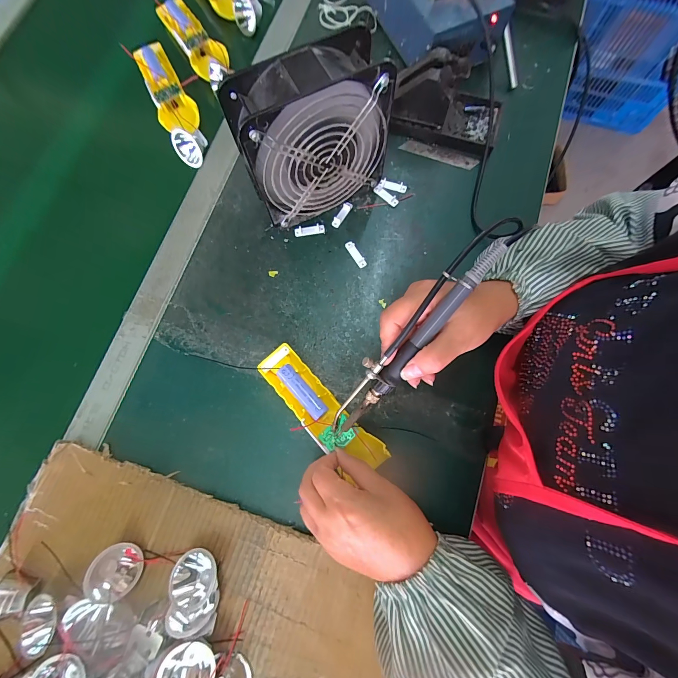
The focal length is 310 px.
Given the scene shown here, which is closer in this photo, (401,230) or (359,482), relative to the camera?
(359,482)

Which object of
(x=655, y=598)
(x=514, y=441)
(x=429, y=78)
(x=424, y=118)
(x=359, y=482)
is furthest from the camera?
(x=424, y=118)

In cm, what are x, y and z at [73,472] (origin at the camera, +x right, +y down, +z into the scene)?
(-27.4, 13.8, 31.8)

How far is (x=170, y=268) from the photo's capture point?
1.237 ft

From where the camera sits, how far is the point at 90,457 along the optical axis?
322 mm

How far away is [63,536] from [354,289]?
1.293ft

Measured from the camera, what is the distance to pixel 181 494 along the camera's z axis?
31.4cm

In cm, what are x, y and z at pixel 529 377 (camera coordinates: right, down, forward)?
(15.8, 3.2, 25.6)

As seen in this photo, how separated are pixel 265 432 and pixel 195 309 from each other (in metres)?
0.166

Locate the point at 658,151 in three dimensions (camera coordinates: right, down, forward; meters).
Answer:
(1.276, -0.748, 1.229)

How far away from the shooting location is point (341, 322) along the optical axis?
35.9 cm

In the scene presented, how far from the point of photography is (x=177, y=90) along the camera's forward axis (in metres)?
0.421

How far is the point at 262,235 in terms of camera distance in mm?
387

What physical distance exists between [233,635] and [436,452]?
0.256 meters

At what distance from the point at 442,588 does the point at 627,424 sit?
0.523 ft

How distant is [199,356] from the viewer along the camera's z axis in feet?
1.160

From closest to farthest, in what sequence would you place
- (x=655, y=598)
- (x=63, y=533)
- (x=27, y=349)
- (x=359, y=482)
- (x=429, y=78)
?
(x=655, y=598) → (x=359, y=482) → (x=63, y=533) → (x=429, y=78) → (x=27, y=349)

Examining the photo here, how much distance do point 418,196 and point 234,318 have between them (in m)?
0.278

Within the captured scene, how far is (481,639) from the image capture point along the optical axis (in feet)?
0.669

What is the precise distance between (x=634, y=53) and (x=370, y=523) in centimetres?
174.4

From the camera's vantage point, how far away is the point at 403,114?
1.306 ft

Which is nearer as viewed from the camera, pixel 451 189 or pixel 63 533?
pixel 63 533

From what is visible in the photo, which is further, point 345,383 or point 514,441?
point 345,383
